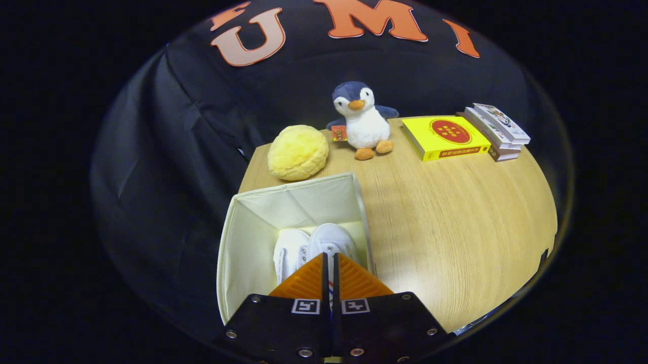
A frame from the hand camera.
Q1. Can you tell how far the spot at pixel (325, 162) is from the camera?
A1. approx. 0.417 metres

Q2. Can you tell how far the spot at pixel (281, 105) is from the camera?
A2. approx. 0.605 metres

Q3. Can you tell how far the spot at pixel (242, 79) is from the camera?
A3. approx. 0.460 metres

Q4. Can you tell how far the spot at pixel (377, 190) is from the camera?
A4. approx. 0.359 metres

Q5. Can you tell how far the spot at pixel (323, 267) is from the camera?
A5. approx. 0.115 metres

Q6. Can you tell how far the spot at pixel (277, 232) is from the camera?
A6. approx. 0.304 metres

